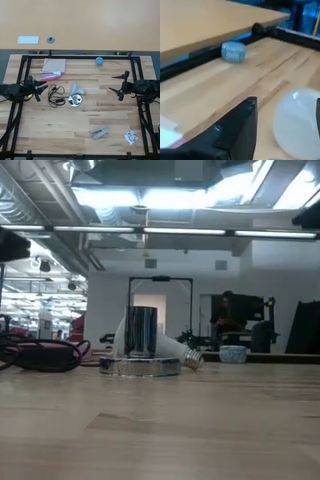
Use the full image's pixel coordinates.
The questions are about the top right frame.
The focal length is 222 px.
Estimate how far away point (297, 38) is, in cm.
81.6
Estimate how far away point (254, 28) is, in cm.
87.5
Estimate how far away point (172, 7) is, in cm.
103.4
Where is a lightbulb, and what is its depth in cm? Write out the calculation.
Position in the image: (298, 126)
Opposite edges: (298, 159), (299, 89)
Apparent size = √((299 - 298)² + (159 - 89)²) = 70 px
True size ≈ 10.1 cm
Depth = focal length × true size / apparent size = 222 × 10.1 / 70 = 32.0 cm
